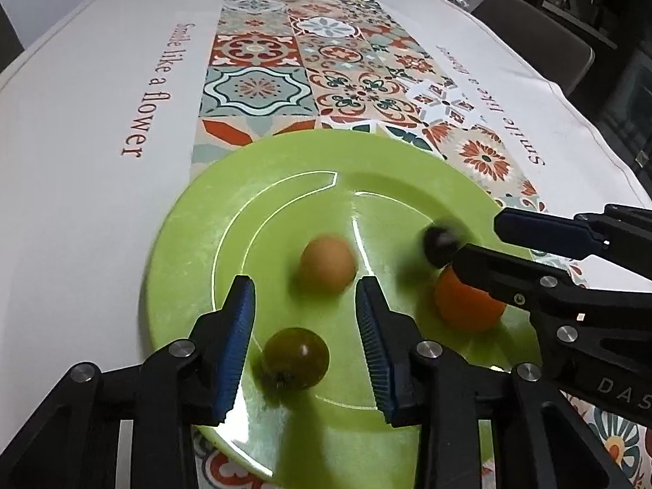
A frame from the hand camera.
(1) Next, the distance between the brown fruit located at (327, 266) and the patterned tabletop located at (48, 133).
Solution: 26 centimetres
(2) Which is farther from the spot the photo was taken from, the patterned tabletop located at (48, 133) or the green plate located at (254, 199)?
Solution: the patterned tabletop
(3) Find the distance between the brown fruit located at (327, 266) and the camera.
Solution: 16 centimetres
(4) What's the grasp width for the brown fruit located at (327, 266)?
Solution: 3 centimetres
